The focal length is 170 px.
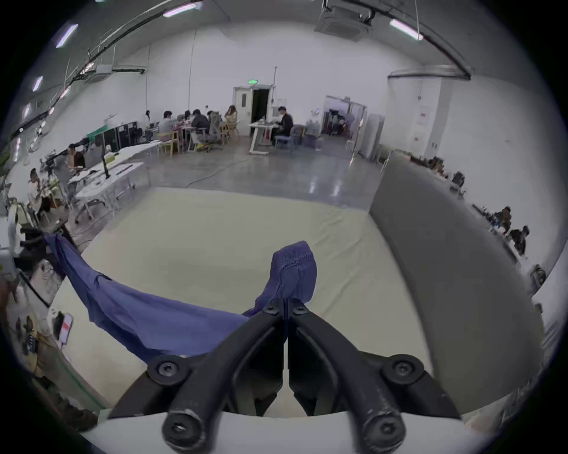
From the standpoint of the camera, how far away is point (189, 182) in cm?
247.4

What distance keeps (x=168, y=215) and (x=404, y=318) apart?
4.860 ft

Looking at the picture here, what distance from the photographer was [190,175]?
268.8 centimetres

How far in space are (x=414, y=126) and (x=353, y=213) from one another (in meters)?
7.82

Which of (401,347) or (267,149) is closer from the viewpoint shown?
(401,347)

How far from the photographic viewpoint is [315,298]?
0.65 metres

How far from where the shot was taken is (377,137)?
4976 millimetres

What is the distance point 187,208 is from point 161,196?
37.4 cm

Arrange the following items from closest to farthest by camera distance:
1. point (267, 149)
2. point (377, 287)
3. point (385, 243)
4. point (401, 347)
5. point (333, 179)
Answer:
point (401, 347) < point (377, 287) < point (385, 243) < point (333, 179) < point (267, 149)

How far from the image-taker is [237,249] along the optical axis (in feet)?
2.68

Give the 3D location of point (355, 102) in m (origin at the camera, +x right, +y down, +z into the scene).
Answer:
(2.806, -4.913, 5.058)

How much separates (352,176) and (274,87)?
15.210ft

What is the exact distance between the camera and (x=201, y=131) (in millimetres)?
3628

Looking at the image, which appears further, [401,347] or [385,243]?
[385,243]

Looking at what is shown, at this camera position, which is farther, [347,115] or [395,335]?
[347,115]

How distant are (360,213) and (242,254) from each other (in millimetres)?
964

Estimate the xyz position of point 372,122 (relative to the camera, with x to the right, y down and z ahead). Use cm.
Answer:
(334.0, -394.7, 497.1)

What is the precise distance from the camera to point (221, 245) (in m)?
0.83

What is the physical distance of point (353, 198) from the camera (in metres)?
2.72

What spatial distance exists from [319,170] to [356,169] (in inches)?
57.06

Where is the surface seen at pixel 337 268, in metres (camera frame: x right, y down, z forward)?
(0.268, 0.206, 0.791)

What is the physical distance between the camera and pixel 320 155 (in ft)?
15.76

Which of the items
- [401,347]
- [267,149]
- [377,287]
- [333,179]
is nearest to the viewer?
[401,347]
